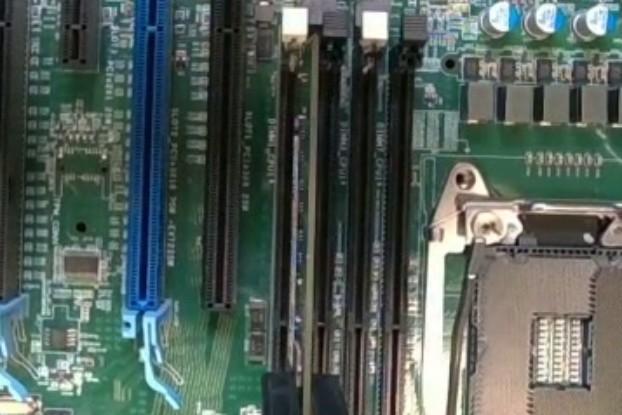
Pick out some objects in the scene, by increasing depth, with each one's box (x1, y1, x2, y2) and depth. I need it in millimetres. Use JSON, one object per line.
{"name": "black expansion slot", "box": [307, 10, 348, 373], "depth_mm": 175}
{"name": "black expansion slot", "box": [270, 49, 301, 371], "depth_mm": 192}

